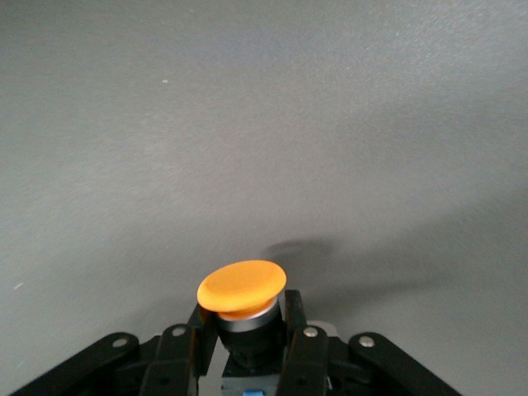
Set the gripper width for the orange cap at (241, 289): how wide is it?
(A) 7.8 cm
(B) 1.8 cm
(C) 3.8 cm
C
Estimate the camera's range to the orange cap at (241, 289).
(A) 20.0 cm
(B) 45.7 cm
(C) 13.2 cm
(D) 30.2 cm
C
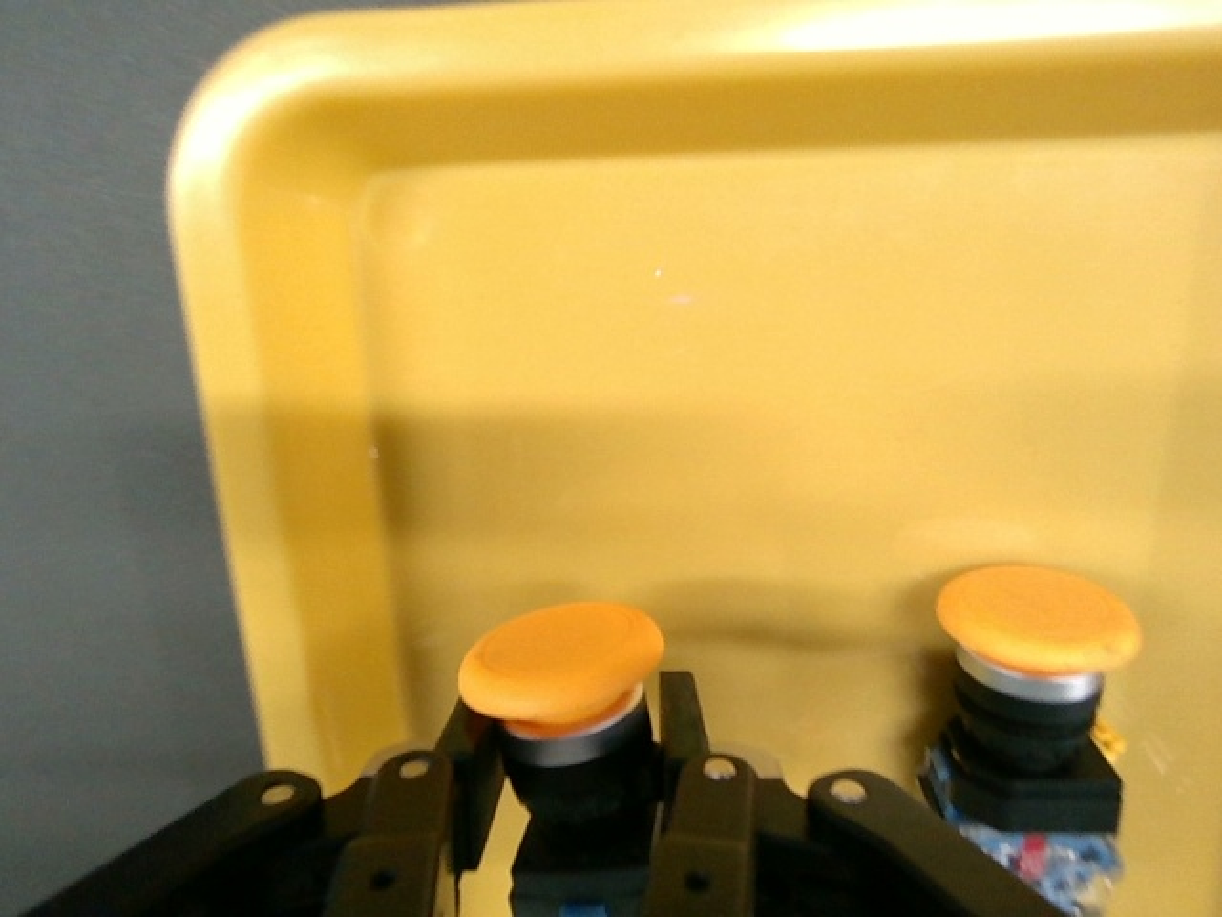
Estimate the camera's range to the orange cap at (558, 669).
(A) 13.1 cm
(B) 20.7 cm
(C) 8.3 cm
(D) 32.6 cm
A
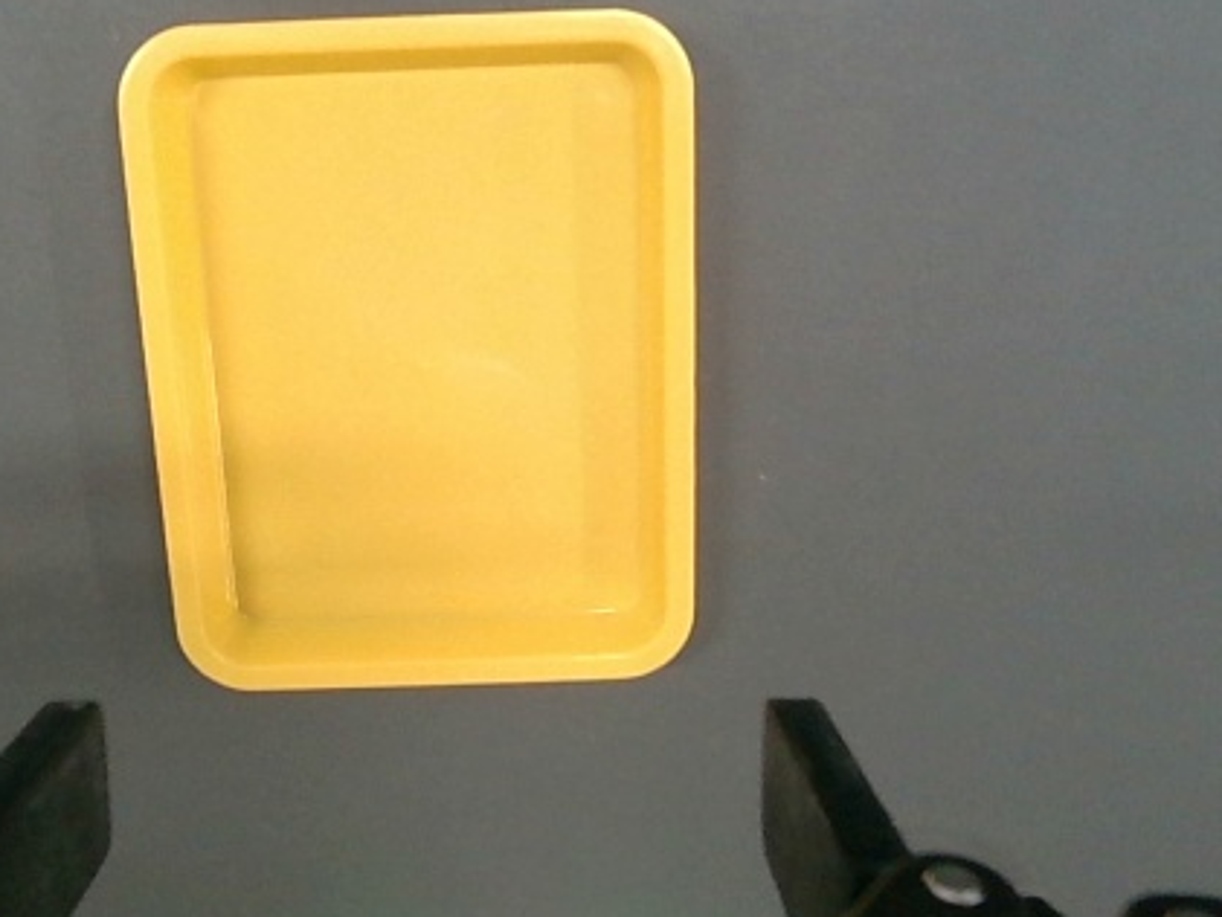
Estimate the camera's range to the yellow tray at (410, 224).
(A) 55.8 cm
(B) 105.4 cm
A
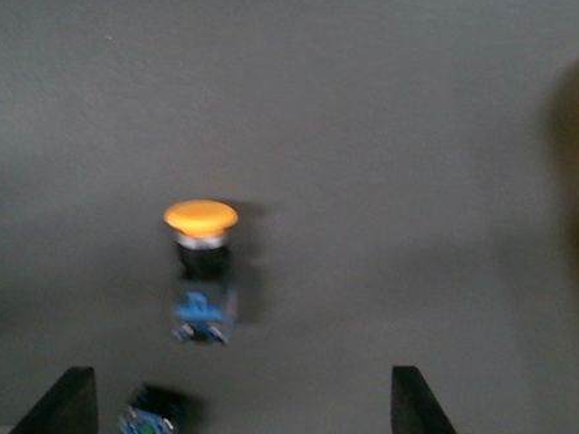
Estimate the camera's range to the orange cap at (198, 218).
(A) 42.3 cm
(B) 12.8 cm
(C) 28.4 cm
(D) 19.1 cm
C
